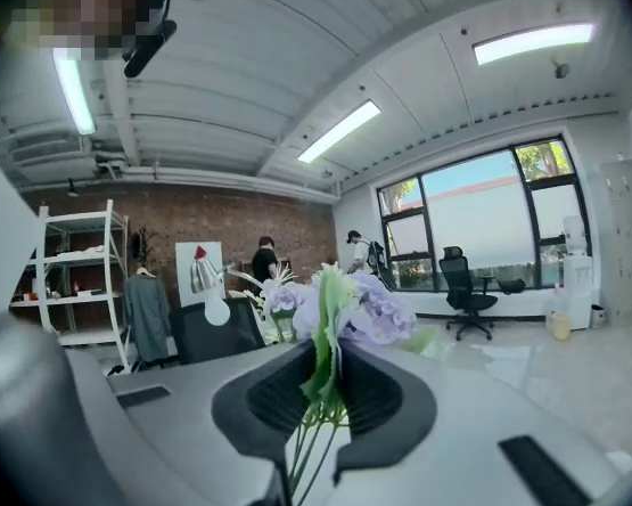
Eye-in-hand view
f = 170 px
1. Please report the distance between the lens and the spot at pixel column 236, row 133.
188.2 cm
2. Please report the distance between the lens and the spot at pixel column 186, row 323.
76.2 cm
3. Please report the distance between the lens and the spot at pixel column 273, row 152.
223.2 cm
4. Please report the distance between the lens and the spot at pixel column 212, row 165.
252.2 cm
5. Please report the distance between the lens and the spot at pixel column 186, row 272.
171.8 cm
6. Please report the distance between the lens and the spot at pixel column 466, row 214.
216.4 cm
